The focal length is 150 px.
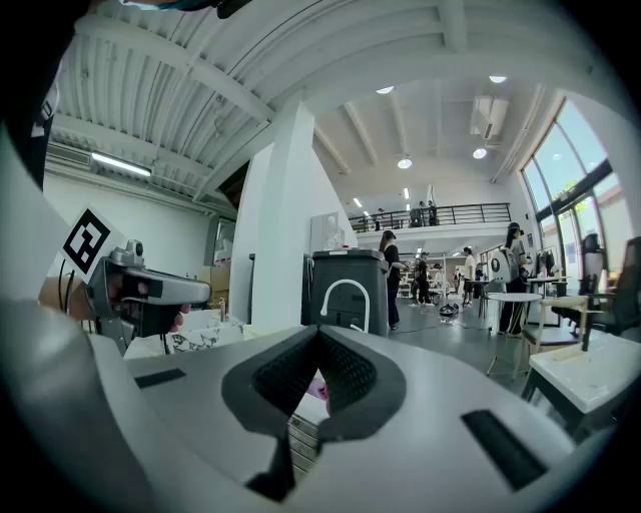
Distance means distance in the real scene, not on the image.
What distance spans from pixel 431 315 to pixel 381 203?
4568 millimetres

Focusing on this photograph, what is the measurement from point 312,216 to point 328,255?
1799 millimetres

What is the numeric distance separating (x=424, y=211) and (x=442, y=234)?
1070 millimetres

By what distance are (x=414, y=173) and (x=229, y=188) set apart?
5.826 m

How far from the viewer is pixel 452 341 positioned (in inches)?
58.09

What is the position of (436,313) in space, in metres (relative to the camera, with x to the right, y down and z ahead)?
(2.542, 1.315, 2.773)

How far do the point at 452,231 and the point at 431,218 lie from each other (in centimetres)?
86.0

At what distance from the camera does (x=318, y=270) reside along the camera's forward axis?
112.7cm

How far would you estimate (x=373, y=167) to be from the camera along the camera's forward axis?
5.441m

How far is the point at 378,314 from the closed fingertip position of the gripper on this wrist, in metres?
0.940

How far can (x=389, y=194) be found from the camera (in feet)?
18.190

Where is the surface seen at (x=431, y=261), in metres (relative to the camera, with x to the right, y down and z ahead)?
(4.009, 0.254, 4.851)

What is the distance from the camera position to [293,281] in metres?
0.916

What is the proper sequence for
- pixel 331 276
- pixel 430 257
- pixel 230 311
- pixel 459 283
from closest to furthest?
pixel 331 276, pixel 230 311, pixel 459 283, pixel 430 257

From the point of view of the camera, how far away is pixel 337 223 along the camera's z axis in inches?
95.00

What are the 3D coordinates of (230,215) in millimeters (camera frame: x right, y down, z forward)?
(-1544, -648, 2299)

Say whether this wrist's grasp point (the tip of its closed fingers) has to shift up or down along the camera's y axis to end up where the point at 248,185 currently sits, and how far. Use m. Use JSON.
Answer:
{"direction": "up", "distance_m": 0.883}

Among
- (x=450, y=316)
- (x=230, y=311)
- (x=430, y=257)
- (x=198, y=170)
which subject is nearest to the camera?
(x=230, y=311)

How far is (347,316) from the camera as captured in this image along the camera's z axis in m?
0.961

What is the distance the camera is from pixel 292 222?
927 millimetres

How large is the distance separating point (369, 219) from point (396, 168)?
2.278 m

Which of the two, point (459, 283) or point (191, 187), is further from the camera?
point (459, 283)

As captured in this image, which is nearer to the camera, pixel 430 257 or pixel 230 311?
pixel 230 311

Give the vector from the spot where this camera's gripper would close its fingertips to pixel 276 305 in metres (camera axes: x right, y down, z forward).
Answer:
(-0.241, 0.228, 0.685)

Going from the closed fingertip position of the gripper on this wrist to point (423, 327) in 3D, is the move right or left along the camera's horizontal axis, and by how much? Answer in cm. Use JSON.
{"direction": "right", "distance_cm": 171.0}

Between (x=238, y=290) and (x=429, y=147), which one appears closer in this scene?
(x=238, y=290)

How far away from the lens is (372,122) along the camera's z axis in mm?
3692
